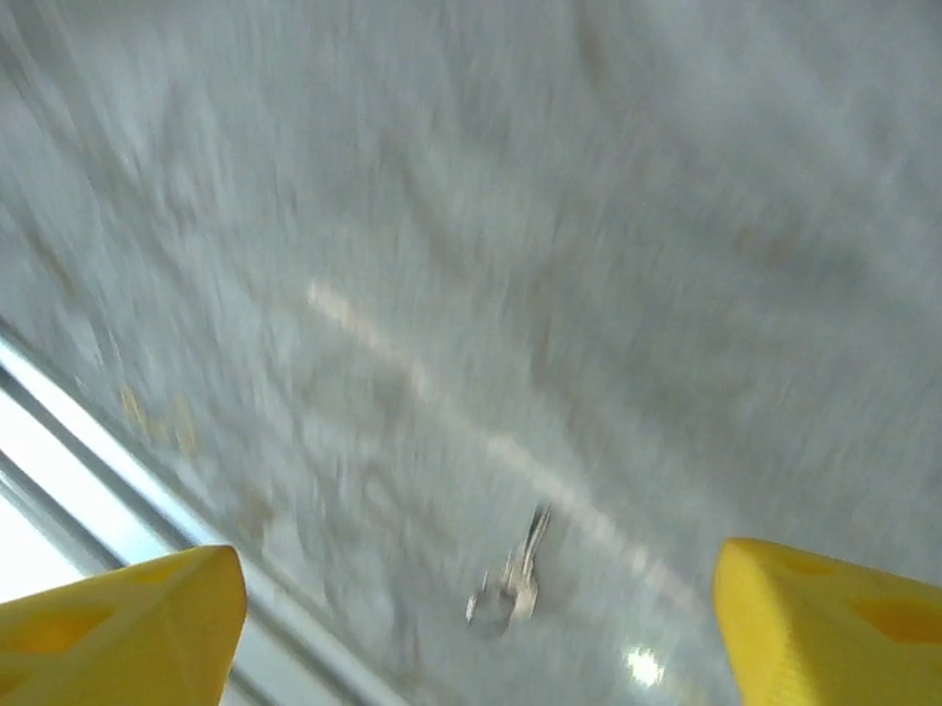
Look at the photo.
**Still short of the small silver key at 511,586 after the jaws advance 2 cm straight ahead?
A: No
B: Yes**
B

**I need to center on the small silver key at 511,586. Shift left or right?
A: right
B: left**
A

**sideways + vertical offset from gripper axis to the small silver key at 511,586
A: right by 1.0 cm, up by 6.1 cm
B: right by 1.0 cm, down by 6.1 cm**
B

